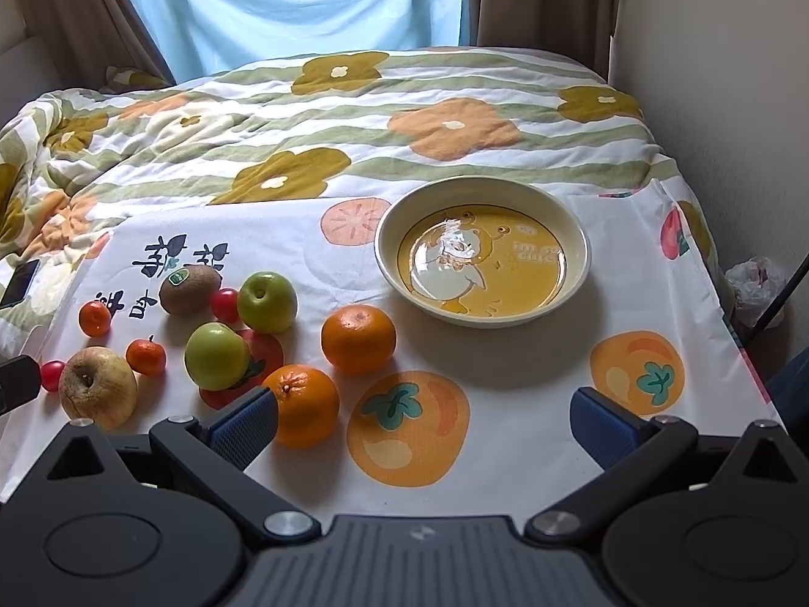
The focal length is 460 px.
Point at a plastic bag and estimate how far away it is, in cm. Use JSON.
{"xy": [756, 281], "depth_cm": 73.9}
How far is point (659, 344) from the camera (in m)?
0.36
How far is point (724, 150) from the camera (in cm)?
86.4
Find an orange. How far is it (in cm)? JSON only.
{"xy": [307, 394], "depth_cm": 29.5}
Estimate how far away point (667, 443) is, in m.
0.08
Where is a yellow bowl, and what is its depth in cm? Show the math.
Position in the image: (477, 250)
Edge pixels: (375, 252), (590, 252)
Apparent size = 590 - 375 = 215 px
Actual size ≈ 19.4 cm
Depth = focal length · actual size / apparent size = 460 · 19.4 / 215 = 41.5 cm
